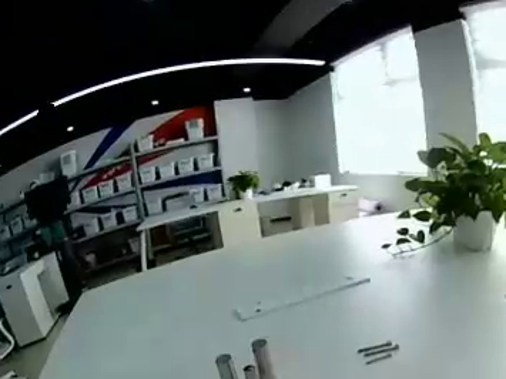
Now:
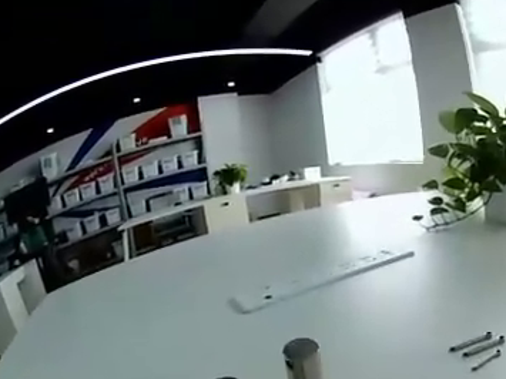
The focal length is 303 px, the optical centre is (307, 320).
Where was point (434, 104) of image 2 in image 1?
[437, 120]
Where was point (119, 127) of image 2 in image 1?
[137, 127]
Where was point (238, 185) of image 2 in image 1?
[251, 191]
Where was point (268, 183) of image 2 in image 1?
[280, 189]
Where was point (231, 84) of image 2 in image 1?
[247, 90]
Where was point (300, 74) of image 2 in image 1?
[313, 82]
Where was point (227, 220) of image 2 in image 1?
[239, 225]
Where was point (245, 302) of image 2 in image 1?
[243, 313]
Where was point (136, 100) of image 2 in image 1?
[154, 102]
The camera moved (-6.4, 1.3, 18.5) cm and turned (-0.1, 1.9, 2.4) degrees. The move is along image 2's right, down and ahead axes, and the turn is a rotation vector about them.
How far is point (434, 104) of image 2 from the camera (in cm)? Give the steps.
Same point in image 1: (437, 120)
Lens distortion: too large to triangulate
Depth ≈ 210.0 cm
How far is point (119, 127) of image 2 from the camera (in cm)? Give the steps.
Same point in image 1: (137, 127)
Lens distortion: too large to triangulate
Depth ≈ 369.8 cm
